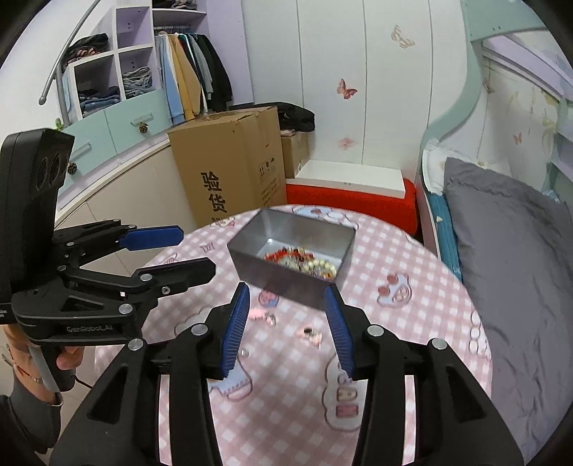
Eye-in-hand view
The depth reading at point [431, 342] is 64 millimetres.
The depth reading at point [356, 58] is 923 millimetres.
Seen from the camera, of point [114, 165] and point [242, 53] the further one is point [242, 53].
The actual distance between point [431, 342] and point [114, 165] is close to 1141 millimetres.
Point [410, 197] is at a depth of 1093 millimetres.
